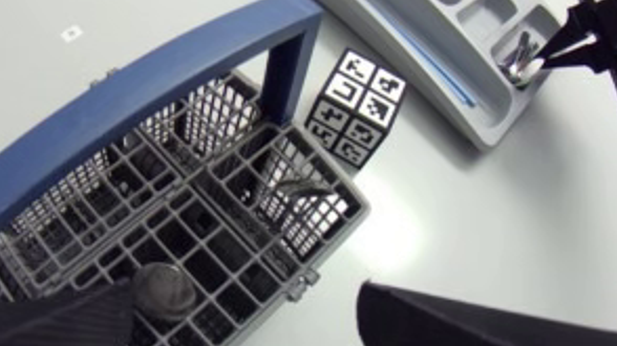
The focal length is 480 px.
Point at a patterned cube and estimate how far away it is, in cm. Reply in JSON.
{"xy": [355, 107], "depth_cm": 34.1}
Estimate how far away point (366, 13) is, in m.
0.408
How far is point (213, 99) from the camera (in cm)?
25.6
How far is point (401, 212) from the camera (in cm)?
37.7
